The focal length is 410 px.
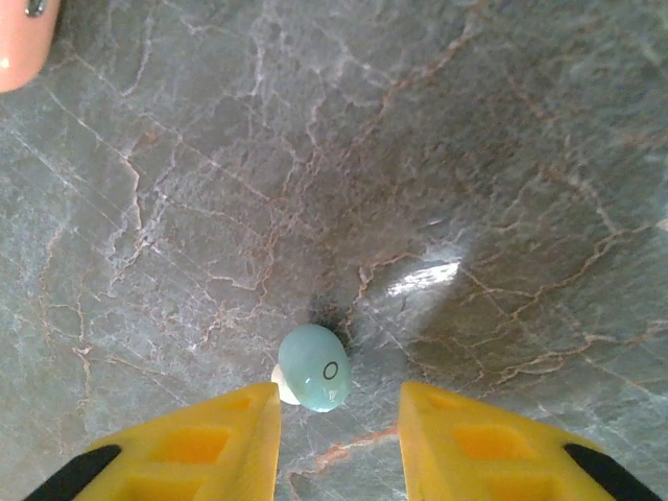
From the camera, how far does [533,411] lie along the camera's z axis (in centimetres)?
9.0

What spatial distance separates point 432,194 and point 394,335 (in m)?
0.04

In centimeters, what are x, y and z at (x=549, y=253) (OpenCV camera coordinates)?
(3.6, 0.1, 6.8)

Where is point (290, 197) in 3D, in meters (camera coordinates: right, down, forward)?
(-0.009, -0.010, 0.081)

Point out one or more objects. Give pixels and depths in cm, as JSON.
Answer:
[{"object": "teal earbud", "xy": [315, 380], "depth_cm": 9.1}]

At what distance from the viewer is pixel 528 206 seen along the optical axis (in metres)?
0.07

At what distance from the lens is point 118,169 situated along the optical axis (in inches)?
3.71

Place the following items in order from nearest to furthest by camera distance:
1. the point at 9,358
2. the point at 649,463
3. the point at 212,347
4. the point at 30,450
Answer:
the point at 649,463 → the point at 212,347 → the point at 9,358 → the point at 30,450

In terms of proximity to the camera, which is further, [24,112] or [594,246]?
[24,112]

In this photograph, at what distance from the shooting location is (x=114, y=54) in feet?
0.25

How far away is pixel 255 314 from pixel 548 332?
68 millimetres

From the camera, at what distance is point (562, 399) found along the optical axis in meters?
0.09

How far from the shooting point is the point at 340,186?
0.08m

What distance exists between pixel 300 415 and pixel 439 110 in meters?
0.10

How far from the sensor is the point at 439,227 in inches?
2.87

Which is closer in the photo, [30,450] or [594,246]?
[594,246]

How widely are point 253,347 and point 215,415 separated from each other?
0.136 feet

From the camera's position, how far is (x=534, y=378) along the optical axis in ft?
0.28
